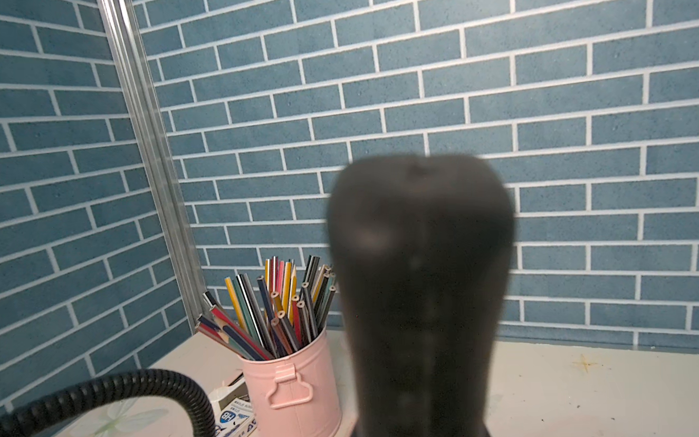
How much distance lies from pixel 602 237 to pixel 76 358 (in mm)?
792

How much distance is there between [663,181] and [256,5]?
628 mm

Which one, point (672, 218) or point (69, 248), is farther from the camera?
point (69, 248)

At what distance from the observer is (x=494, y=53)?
1.440 feet

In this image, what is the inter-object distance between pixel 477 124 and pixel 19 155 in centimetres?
63.3

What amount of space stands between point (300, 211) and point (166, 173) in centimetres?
27.8

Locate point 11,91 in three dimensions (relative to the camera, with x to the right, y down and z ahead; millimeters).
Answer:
(-448, -164, 567)

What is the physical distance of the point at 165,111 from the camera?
2.348 feet

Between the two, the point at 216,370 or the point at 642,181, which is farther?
the point at 216,370

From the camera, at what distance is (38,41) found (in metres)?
0.594

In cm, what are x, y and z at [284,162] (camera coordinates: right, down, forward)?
(-10.4, -9.0, 63.4)

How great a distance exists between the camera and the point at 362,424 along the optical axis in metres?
0.067

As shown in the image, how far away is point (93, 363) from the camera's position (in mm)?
646

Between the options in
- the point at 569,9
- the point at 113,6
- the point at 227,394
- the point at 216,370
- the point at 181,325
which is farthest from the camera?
the point at 181,325

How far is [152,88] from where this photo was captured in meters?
0.710

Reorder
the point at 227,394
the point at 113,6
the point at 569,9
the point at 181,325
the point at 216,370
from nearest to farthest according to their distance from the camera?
the point at 569,9, the point at 227,394, the point at 216,370, the point at 113,6, the point at 181,325

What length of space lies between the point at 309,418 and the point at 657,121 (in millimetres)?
520

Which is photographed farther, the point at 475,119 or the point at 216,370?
the point at 216,370

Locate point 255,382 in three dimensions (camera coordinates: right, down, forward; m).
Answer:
(-0.091, 0.156, 0.393)

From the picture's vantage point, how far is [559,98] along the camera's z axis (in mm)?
418

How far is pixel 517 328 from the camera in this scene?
52.8 cm

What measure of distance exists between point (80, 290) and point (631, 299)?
2.695 ft

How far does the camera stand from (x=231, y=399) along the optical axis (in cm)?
50.2
